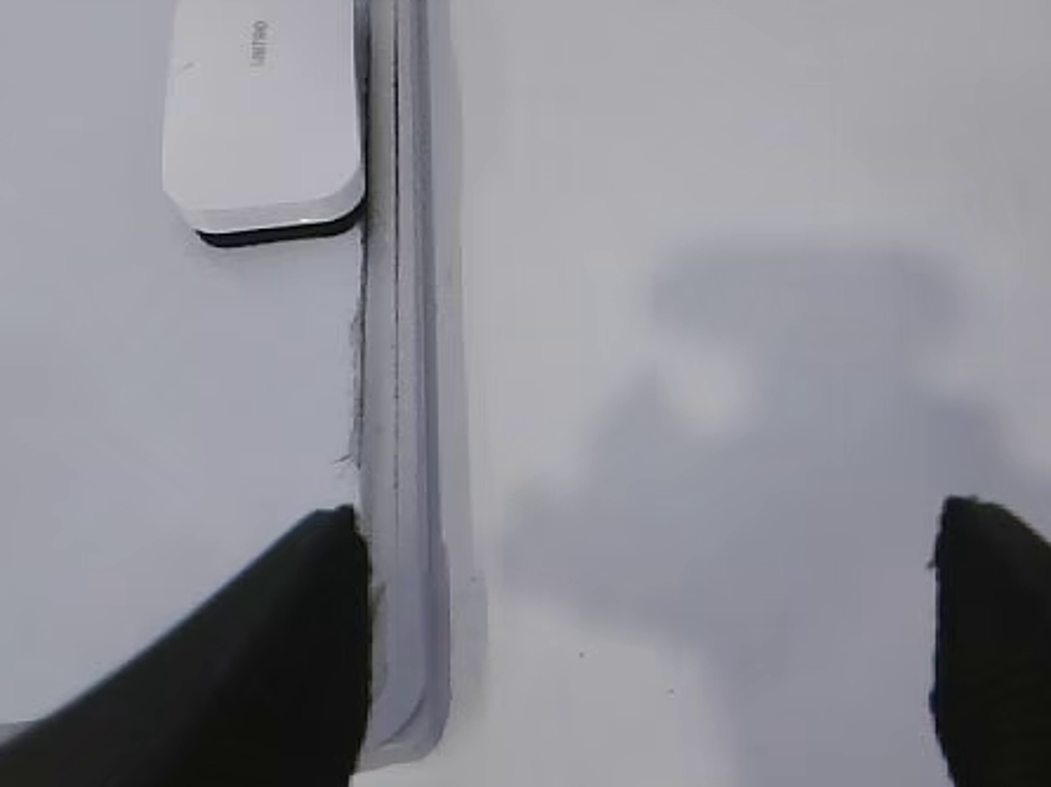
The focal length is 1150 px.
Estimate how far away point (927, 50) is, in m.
0.454
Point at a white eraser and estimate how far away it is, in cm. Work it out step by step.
Pixel: (265, 107)
Endpoints: (166, 101), (357, 96)
Span in the image = sqrt((357 - 166)^2 + (101 - 96)^2) = 191 px
True span ≈ 6.2 cm
Depth = focal length * true span / span in the image = 1150 * 6.2 / 191 = 37.3 cm
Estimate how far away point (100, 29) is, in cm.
44.7
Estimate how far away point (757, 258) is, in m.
0.391
